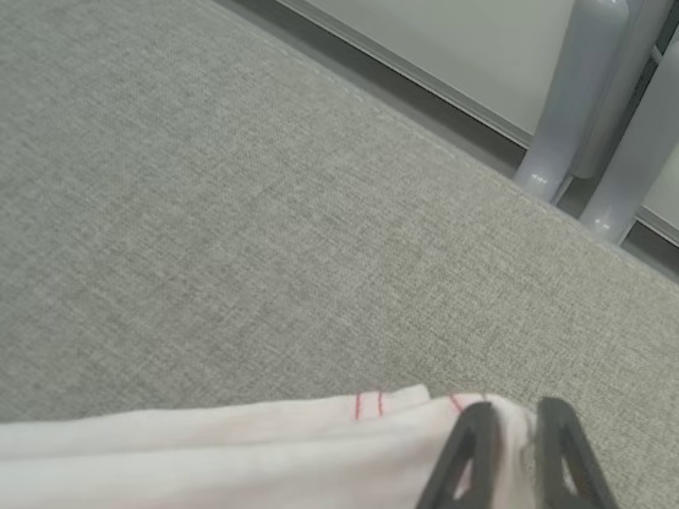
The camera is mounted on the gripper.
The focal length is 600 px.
the spot at (242, 135) camera range = 20.4 cm.
the spot at (548, 4) depth (from camera) = 43.1 cm.
the spot at (154, 178) distance from viewpoint = 19.3 cm.
